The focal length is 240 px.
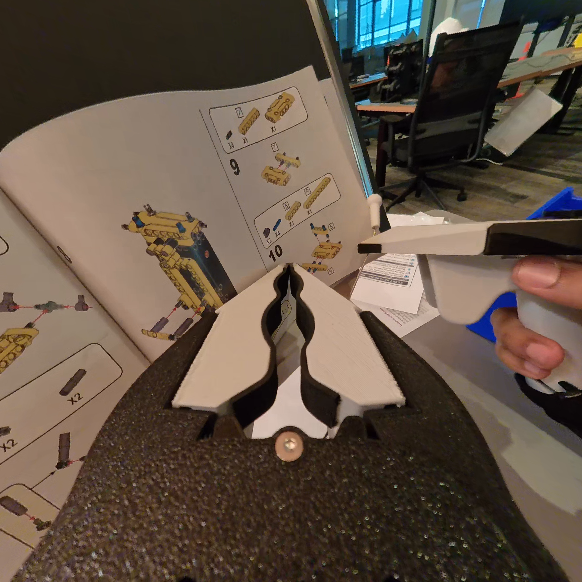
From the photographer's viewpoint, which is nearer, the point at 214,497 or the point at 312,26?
the point at 214,497

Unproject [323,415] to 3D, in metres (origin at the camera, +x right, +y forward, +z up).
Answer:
(0.010, 0.074, -0.037)

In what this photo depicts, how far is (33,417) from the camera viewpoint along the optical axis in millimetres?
91

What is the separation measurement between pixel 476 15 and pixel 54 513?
8.15 meters

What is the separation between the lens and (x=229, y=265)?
0.12 meters

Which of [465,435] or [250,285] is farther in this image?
[250,285]

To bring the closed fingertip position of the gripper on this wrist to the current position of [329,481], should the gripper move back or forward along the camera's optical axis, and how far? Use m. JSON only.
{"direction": "back", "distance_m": 0.106}

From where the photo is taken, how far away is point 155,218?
0.336 feet

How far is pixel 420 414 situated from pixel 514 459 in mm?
236

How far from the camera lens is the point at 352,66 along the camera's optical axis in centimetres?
396.8

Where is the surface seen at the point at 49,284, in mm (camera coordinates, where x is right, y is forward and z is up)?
(-88, 89, 2)

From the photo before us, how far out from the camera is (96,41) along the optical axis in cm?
8.9

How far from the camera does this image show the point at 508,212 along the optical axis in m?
1.75

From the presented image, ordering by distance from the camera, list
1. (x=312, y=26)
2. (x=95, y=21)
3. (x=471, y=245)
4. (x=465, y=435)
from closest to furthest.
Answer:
(x=465, y=435) → (x=95, y=21) → (x=471, y=245) → (x=312, y=26)

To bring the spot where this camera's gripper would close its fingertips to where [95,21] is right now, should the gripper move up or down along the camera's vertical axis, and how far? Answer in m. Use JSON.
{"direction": "up", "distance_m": 0.083}

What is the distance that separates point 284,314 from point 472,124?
212.2 centimetres

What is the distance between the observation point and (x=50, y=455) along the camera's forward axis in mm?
95

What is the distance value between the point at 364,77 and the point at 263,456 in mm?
5216

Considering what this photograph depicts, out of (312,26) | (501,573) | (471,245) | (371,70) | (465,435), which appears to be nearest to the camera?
(501,573)

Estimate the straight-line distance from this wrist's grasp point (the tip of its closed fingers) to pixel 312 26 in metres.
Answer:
0.15

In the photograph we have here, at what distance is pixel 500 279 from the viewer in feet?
0.43

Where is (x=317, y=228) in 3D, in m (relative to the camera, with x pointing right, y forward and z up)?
(0.016, 0.145, 0.037)

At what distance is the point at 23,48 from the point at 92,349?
4.05 inches

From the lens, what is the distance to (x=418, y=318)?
1.060ft

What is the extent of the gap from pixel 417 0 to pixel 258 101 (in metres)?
7.69

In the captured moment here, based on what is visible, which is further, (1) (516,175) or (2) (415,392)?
(1) (516,175)

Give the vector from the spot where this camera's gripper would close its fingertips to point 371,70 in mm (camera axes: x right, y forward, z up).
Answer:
(1472, 4313, 4018)
